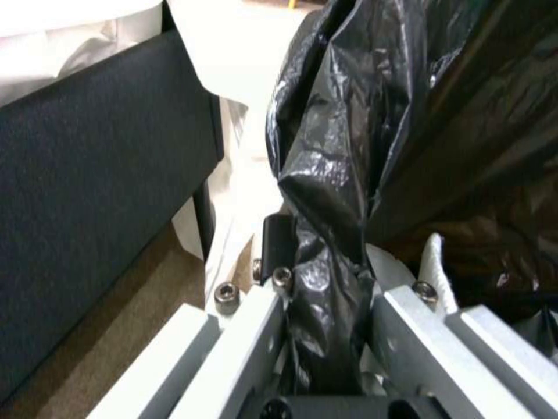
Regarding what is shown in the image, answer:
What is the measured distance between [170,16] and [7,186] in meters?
0.180

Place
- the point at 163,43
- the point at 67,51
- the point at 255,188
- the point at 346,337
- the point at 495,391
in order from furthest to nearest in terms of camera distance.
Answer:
the point at 255,188 → the point at 163,43 → the point at 67,51 → the point at 346,337 → the point at 495,391

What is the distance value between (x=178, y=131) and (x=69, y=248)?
13.4cm

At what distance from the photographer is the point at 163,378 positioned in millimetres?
66

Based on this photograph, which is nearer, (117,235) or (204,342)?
(204,342)

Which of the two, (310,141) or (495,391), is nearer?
(495,391)

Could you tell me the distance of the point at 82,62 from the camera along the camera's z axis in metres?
0.213

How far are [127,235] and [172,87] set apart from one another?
0.398 ft

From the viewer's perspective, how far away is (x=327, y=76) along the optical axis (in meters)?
0.101

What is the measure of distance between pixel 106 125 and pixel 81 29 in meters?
0.057

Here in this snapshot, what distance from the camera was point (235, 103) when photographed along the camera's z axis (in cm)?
34.3

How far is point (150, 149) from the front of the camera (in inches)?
11.22

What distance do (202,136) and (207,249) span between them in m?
0.162

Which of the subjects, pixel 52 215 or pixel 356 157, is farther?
pixel 52 215

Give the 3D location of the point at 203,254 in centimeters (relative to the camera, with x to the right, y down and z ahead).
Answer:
(-12.5, 5.6, 46.8)

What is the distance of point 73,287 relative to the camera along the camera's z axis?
0.248 meters

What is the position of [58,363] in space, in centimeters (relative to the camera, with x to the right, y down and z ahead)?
(-32.9, 17.2, 41.9)

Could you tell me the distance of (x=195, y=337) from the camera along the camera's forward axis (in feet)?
0.250

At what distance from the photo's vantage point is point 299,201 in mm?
98

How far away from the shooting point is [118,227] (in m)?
0.274

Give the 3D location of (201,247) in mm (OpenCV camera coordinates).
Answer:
(-133, 48, 486)

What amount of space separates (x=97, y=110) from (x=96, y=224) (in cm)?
7.7

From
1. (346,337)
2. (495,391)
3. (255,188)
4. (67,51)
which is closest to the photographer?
(495,391)
